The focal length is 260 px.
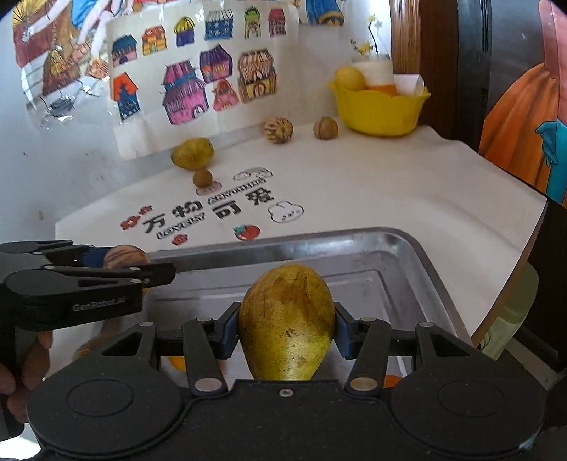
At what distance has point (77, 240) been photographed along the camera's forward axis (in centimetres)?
31.0

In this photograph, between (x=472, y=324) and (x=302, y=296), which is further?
(x=472, y=324)

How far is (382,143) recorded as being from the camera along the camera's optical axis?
0.445 metres

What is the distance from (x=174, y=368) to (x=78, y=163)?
1.296 ft

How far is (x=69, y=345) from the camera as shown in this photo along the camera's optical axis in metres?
0.184

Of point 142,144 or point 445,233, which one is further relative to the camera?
point 142,144

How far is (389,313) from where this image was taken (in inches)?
7.63

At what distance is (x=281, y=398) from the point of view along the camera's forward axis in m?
0.053

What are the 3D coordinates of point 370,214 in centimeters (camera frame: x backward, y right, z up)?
(-29.4, 9.7, 3.5)

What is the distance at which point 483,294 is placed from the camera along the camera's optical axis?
0.193m

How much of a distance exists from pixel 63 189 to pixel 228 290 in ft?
1.272

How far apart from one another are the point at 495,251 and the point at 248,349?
27.1cm

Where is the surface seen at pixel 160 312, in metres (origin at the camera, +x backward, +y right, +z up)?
(-0.215, -0.113, -0.061)

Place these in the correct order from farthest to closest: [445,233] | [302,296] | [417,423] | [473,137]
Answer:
1. [473,137]
2. [445,233]
3. [302,296]
4. [417,423]

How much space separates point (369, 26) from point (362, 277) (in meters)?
0.581

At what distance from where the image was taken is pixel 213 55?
356 mm

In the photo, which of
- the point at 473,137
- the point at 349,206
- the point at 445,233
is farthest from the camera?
the point at 473,137

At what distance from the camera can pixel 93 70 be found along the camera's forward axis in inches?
10.45

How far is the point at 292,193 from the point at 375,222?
114 millimetres

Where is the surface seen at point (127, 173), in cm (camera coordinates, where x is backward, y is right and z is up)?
(-40.2, -28.4, 12.8)

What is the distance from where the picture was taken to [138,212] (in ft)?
1.127

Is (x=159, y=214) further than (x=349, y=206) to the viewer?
Yes

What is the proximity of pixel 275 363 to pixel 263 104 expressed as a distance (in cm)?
48.0
